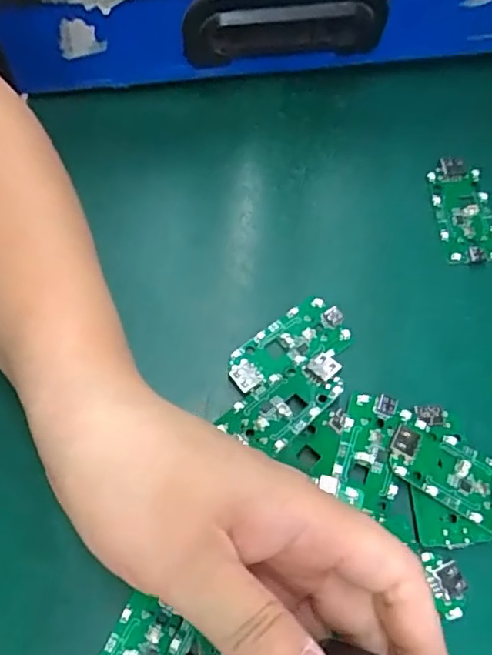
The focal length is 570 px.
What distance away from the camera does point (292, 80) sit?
351 millimetres

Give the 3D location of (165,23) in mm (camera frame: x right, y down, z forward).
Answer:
(-41, -153, 310)

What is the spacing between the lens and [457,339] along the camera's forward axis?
0.288 metres

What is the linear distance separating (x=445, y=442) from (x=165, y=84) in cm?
25.0

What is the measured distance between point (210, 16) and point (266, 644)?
0.962 ft

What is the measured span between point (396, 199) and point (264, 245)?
0.081 metres

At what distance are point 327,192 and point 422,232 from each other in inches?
2.19

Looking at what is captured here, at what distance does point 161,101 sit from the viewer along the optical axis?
34.7 centimetres

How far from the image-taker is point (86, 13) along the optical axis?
29.7 cm

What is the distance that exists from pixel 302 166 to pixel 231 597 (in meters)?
0.251

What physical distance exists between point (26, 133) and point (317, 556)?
203mm

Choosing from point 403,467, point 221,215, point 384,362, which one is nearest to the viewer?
point 403,467

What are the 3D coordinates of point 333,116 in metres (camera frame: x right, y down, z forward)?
(0.050, -0.120, 0.347)

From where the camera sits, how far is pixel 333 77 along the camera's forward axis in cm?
35.5

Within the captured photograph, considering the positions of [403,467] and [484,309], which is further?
[484,309]

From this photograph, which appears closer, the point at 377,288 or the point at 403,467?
the point at 403,467

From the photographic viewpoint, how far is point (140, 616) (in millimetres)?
221

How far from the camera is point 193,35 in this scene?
318 millimetres

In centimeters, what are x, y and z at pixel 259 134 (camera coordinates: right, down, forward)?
(0.7, -10.6, 33.5)

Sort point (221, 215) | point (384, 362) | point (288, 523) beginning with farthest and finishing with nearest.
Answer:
point (221, 215), point (384, 362), point (288, 523)

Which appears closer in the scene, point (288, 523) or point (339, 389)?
point (288, 523)

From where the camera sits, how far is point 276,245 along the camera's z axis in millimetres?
307

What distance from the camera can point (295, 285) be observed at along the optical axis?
0.960 feet
